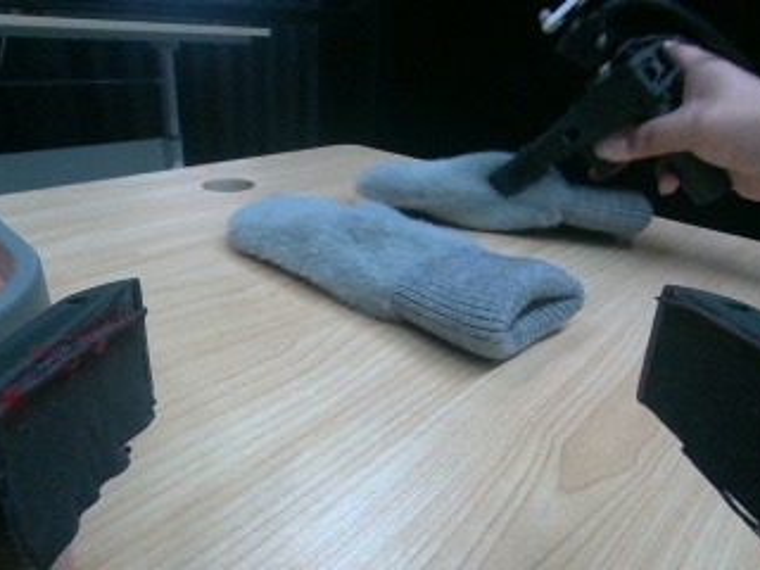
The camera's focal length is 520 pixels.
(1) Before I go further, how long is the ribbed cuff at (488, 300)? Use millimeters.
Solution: 87
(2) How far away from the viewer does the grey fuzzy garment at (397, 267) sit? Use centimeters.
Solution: 27.3
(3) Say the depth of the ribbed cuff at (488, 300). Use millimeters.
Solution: 227
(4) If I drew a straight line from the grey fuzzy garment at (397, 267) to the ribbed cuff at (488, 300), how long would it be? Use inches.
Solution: 2.4
